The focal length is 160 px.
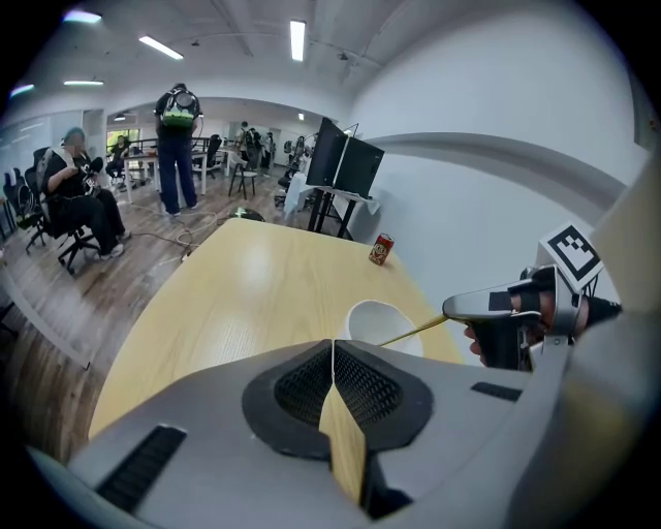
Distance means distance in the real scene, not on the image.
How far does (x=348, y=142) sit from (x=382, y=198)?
764 mm

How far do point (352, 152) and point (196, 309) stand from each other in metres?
1.504

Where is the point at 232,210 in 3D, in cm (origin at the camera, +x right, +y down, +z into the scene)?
(-113.5, -61.1, 157.0)

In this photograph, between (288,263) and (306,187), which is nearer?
(288,263)

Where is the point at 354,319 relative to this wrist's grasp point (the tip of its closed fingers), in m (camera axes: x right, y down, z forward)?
(0.022, 0.019, 0.082)

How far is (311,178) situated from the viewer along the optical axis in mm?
996

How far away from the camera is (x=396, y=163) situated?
1.495 m

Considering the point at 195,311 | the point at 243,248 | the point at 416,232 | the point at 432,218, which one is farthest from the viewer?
the point at 416,232

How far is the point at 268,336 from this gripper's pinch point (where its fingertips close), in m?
0.152

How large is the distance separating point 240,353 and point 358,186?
5.016 ft

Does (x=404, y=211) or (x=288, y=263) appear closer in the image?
(x=288, y=263)

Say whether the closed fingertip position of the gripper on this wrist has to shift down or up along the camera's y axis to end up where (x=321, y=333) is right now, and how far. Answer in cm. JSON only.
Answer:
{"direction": "down", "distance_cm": 6.0}

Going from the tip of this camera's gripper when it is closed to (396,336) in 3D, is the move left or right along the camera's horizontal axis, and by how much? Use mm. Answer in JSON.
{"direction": "right", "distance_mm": 79}

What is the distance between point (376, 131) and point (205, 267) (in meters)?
2.390

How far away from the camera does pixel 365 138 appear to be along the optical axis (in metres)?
1.971

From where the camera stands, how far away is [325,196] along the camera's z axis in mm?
1991

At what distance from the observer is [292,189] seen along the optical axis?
59.96 inches

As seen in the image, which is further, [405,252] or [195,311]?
[405,252]

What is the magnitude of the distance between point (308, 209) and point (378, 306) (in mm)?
3083

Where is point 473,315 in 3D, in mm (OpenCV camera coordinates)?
(144, 53, 122)

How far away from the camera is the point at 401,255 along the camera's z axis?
1297 millimetres

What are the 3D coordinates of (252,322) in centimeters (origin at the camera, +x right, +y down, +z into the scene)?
(-12.2, 9.2, 21.7)

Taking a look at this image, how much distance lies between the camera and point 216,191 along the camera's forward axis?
2465 millimetres

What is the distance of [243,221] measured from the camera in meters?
0.457

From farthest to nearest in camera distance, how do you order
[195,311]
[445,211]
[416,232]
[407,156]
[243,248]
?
[407,156]
[416,232]
[445,211]
[243,248]
[195,311]

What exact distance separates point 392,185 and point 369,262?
4.766 ft

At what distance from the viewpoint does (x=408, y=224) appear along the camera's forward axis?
1261 mm
